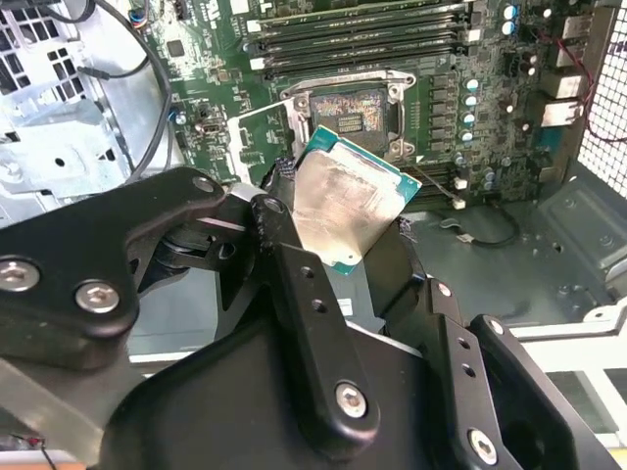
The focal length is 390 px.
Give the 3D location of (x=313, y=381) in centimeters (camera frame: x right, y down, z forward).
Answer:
(0.0, 2.4, 6.2)

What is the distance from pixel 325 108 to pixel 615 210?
20.8 cm

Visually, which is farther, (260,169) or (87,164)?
(260,169)

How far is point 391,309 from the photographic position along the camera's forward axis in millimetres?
127

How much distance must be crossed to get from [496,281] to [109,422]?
27.7 centimetres

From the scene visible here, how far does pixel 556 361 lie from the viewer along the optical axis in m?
0.243

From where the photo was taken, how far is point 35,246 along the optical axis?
0.062 metres

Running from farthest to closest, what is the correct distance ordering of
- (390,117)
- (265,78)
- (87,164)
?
(390,117)
(265,78)
(87,164)

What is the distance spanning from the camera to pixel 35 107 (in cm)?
25.1

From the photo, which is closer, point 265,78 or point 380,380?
point 380,380

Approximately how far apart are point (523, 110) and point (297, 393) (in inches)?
12.37

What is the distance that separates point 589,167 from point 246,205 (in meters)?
0.269

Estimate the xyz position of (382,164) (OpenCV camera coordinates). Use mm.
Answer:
(25, -25, 140)

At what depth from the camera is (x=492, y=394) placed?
100 mm

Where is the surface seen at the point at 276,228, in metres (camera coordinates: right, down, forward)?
(-0.009, -0.001, 0.103)

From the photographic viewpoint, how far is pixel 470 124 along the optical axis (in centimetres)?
30.8

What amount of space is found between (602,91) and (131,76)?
338mm

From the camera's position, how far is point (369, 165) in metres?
0.139

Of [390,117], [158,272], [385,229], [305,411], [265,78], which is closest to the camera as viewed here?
[305,411]

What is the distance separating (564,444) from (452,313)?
0.039 meters

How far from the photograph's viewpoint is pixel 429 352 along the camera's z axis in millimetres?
92

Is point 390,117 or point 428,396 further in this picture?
point 390,117

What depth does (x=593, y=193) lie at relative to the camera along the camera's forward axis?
0.265 metres
